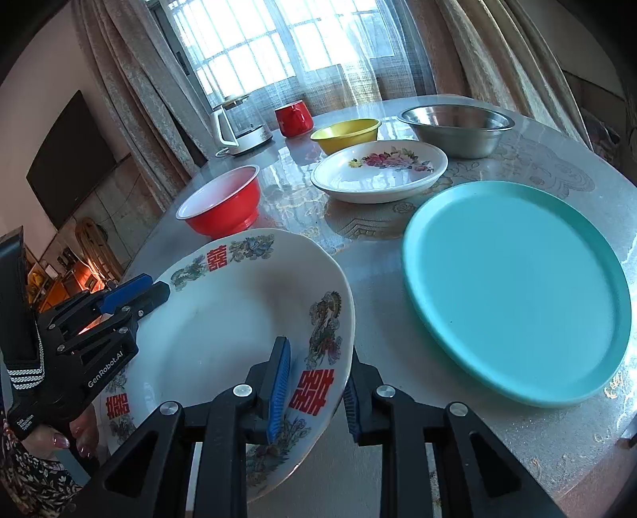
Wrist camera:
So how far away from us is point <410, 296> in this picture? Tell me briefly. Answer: Roughly 13.9 cm.
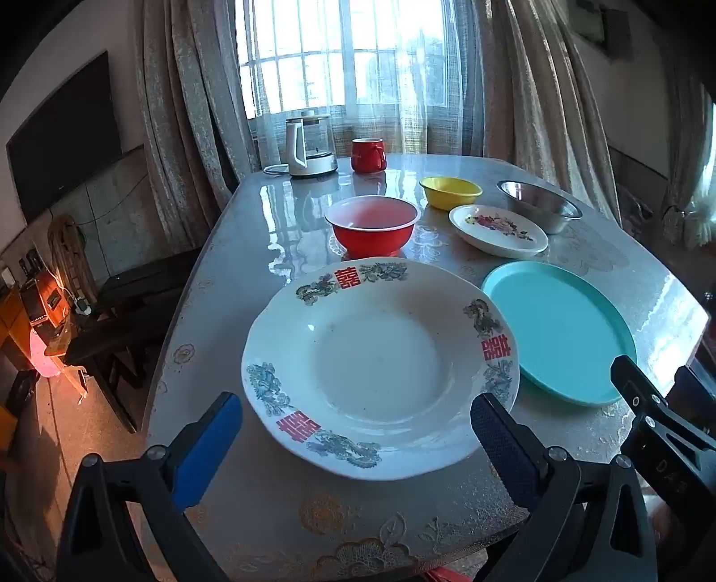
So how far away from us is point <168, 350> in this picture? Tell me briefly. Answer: Roughly 23.4 cm.
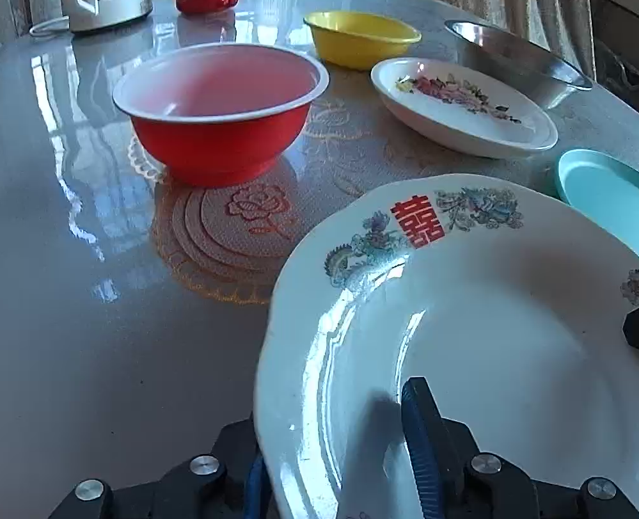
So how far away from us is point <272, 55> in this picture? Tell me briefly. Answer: Roughly 22.3 cm.
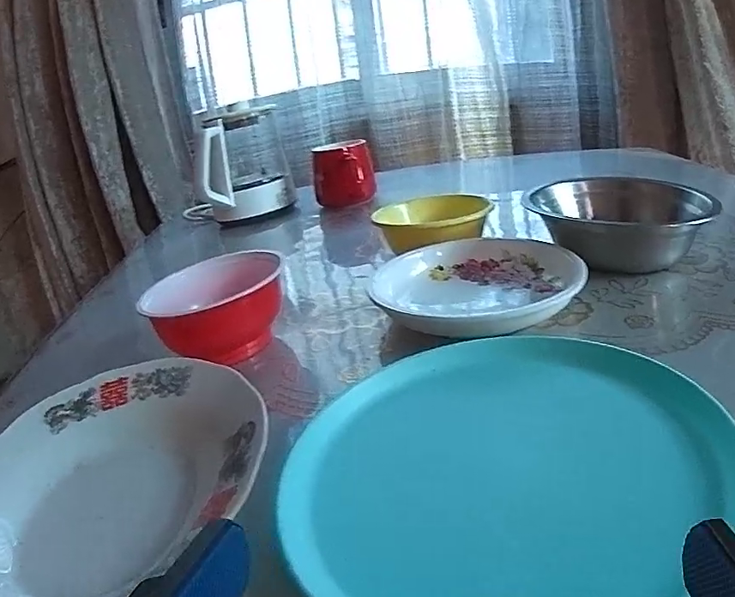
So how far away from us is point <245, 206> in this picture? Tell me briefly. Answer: Roughly 75.6 cm.
